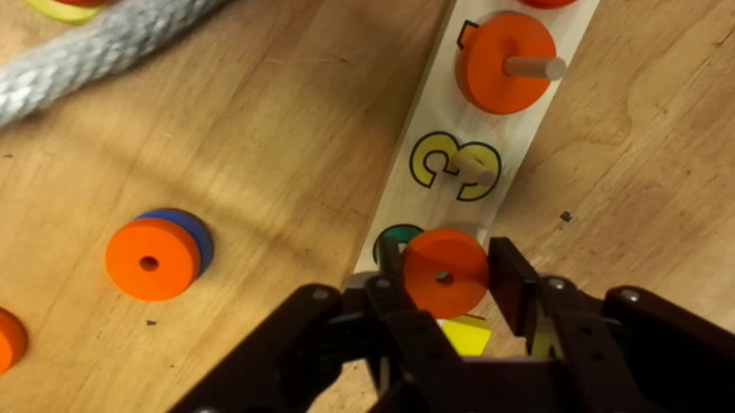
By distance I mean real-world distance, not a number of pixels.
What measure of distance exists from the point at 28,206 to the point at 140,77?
3.04 inches

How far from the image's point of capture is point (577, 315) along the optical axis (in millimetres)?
103

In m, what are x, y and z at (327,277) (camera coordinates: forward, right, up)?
(0.210, -0.021, -0.034)

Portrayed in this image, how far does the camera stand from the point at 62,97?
0.17 m

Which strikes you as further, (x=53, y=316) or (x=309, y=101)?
(x=53, y=316)

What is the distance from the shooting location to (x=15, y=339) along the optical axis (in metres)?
0.20

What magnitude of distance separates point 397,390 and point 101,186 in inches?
6.38

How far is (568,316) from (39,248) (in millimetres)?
216

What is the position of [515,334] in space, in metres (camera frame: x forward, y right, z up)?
(0.142, 0.049, -0.042)

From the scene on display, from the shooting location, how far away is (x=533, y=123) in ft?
0.61

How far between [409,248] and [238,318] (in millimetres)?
104

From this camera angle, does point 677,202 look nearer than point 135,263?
No

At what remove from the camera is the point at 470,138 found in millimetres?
181

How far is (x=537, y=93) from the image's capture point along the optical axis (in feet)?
0.56

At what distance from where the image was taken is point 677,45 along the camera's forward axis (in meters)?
0.19

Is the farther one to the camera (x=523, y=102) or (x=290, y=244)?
(x=290, y=244)

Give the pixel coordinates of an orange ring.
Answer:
(445, 260)

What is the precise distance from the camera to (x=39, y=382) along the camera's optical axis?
0.21 m

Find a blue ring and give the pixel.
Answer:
(200,232)

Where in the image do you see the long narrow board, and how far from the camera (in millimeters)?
(453, 115), 176 millimeters
